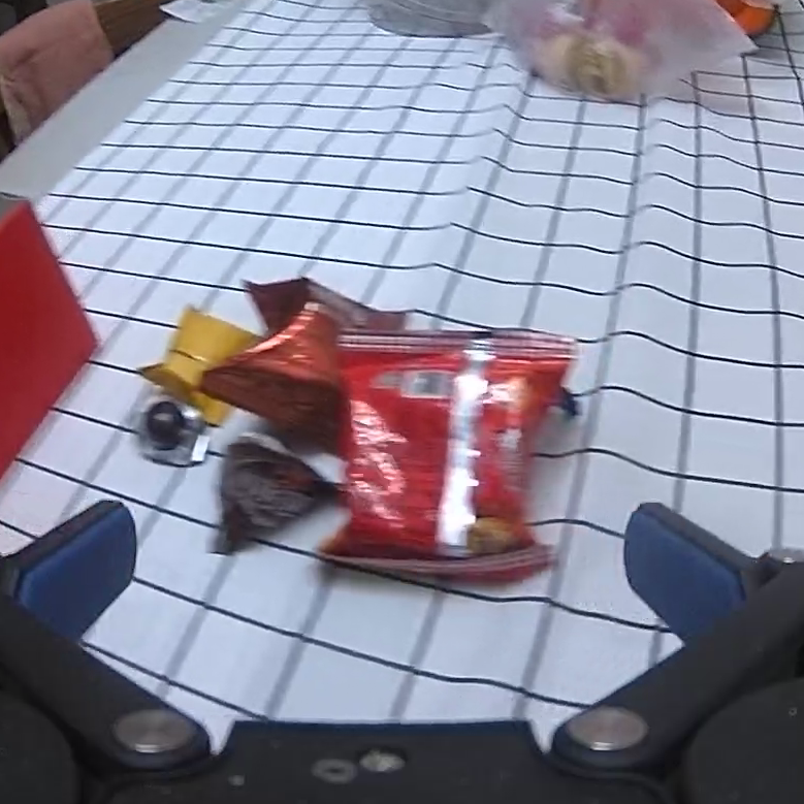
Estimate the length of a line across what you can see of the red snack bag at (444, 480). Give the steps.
True span ≈ 10.2 cm
Opposite edges: (437, 575), (457, 333)
Span in the image = √((457 - 437)² + (575 - 333)²) = 243 px
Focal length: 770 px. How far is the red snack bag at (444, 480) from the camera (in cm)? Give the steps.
Depth = focal length × true span / span in the image = 770 × 10.2 / 243 = 32.3 cm
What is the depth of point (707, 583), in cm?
10.0
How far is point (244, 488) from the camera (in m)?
0.322
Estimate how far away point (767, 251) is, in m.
0.421
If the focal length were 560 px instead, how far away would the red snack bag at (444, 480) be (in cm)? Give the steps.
Depth = focal length × true span / span in the image = 560 × 10.2 / 243 = 23.5 cm
